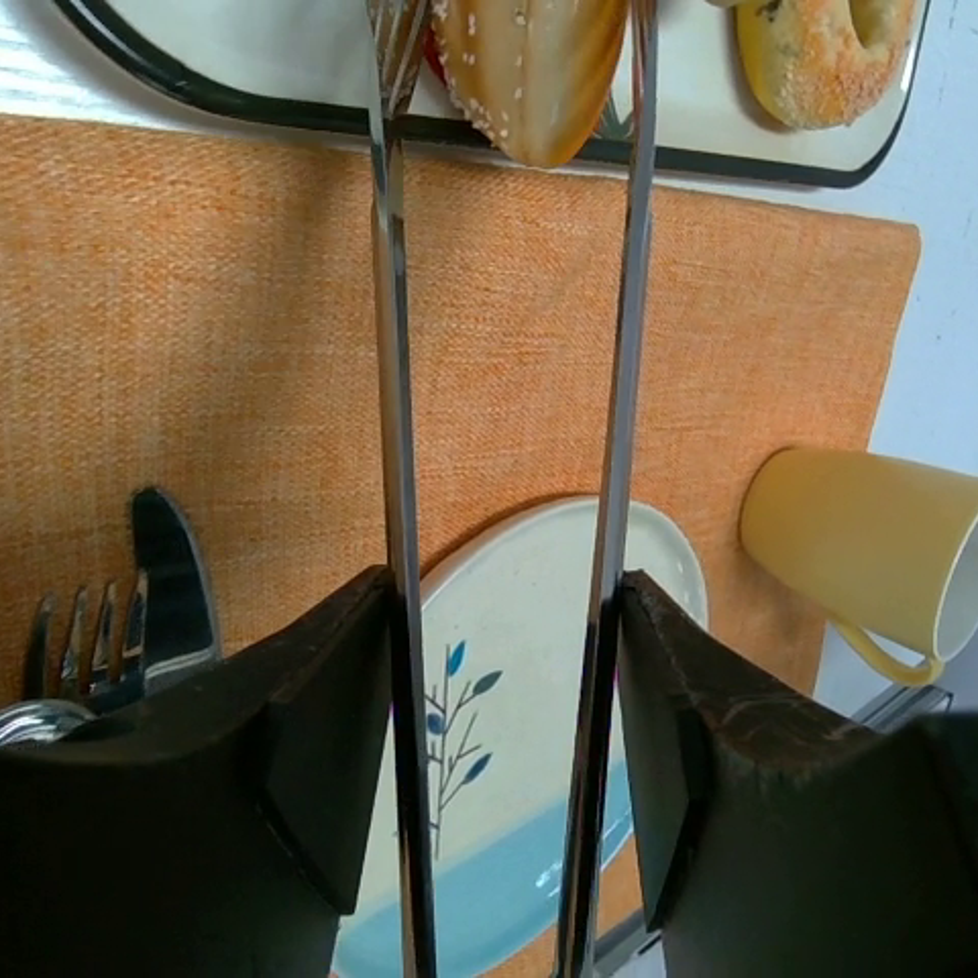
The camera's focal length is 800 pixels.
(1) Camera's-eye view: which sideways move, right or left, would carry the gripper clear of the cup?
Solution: left
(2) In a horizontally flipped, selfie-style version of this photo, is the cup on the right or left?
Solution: left
